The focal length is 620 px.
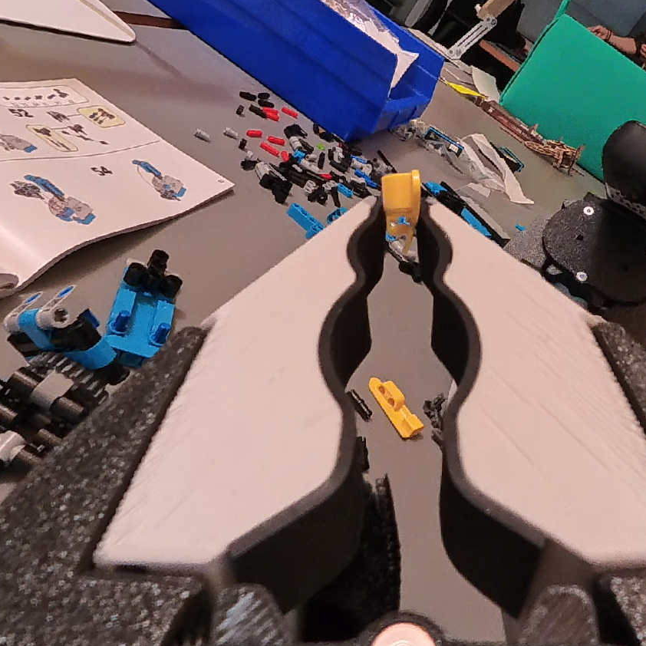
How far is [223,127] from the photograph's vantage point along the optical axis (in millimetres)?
487

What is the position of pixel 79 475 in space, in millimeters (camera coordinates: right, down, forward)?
(-27, 17, 79)

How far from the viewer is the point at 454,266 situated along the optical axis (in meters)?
0.105

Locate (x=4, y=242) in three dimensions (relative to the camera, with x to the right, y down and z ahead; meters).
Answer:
(-0.125, -0.036, 0.269)

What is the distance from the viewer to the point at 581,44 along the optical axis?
1.314 metres

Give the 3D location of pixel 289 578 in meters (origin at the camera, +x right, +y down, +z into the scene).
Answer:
(-0.003, 0.028, 0.074)

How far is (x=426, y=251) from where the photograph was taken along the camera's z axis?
123 mm

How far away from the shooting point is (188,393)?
0.088 metres

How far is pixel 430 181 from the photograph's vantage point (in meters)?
0.645

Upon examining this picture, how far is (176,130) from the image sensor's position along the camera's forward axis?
17.41 inches

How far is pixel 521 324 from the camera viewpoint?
92 mm

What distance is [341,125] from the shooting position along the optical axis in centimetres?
59.5
